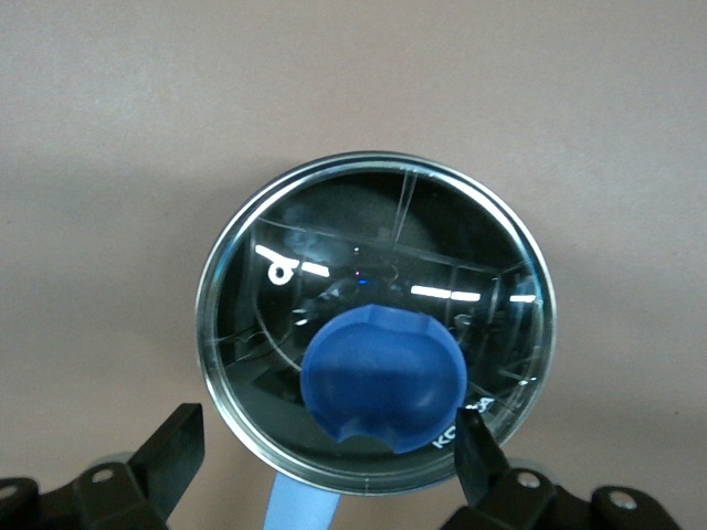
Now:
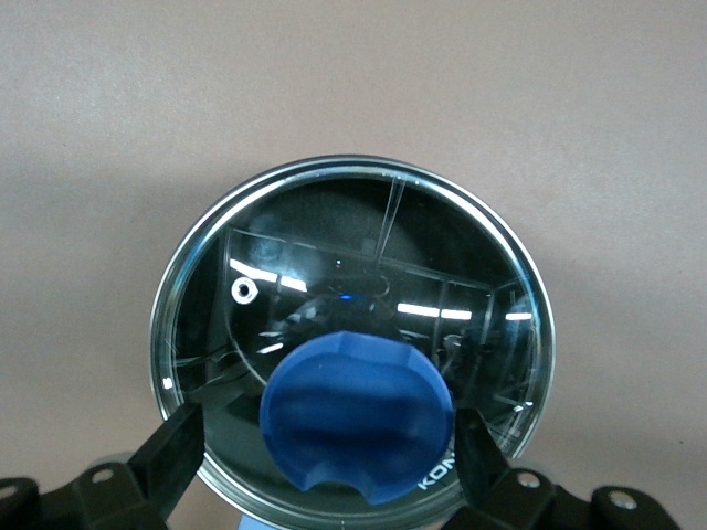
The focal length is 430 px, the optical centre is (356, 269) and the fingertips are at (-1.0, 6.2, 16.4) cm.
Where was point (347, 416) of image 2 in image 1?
[374, 379]
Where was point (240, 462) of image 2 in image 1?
[271, 428]
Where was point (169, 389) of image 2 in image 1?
[213, 363]
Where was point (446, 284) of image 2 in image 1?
[456, 268]
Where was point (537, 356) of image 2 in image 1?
[539, 333]
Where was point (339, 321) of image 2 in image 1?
[364, 299]
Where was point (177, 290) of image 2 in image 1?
[218, 276]
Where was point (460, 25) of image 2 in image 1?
[467, 27]
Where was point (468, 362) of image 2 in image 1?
[477, 339]
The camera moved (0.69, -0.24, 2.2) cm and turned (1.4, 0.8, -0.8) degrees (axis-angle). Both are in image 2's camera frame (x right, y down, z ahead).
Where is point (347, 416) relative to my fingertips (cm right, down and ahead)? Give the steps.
Match in image 1: (374, 379)
Lens distortion: small
Corrected for the turn = (374, 379) rotated by (-1.4, -0.8, 0.8) degrees = (366, 390)
Parallax in y = 390 - 416 = -26 px
Pixels from centre = 390 - 269 = 121 px
Depth = (focal length * move down - pixels from centre * move ahead) / parallax = (430 * (-0.24) - 121 * 2.2) / (-26) = (-103.2 - 266.2) / (-26) = -369.4 / (-26) = 14.2 cm
Right of the camera = (x - centre x) * depth / focal length = (347 - 356) * 14.2 / 430 = -0.3 cm
Down from the camera = (y - centre y) * depth / focal length = (416 - 269) * 14.2 / 430 = 4.9 cm
Offset = (right, down, depth) - fingertips = (-0.3, 4.9, 14.2) - (-1.0, 6.2, 16.4) = (0.7, -1.3, -2.2) cm
Would the fingertips close on that exact spot? maybe
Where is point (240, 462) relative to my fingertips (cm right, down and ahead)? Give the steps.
Match in image 1: (271, 428)
Lens distortion: small
Corrected for the turn = (271, 428) rotated by (-1.4, -0.8, 0.8) degrees = (262, 439)
Parallax in y = 439 - 462 = -23 px
Pixels from centre = 439 - 269 = 170 px
Depth = (focal length * move down - pixels from centre * move ahead) / parallax = (430 * (-0.24) - 170 * 2.2) / (-23) = (-103.2 - 374) / (-23) = -477.2 / (-23) = 20.7 cm
Right of the camera ≈ -5.7 cm
Down from the camera ≈ 9.4 cm
Offset = (right, down, depth) - fingertips = (-5.7, 9.4, 20.7) - (-1.0, 6.2, 16.4) = (-4.7, 3.2, 4.3) cm
Would the fingertips close on that exact spot? no
